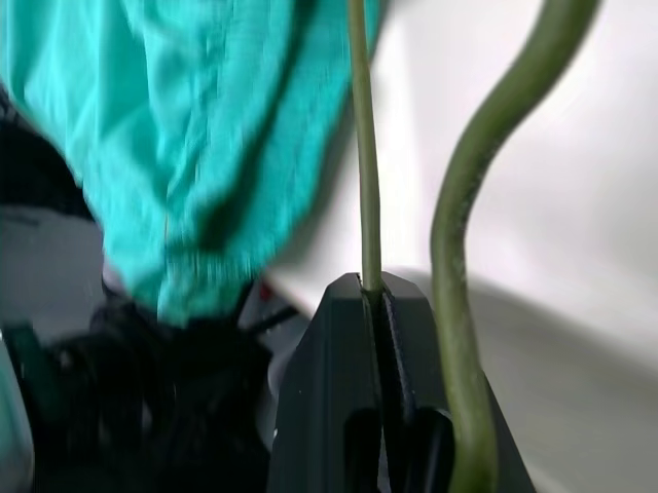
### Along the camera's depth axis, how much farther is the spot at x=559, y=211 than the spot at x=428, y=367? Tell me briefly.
My estimate is 3.1cm.

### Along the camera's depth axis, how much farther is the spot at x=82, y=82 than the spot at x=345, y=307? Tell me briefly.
My estimate is 12.1cm.

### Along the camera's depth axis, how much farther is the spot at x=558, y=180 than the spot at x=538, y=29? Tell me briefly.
My estimate is 4.3cm.

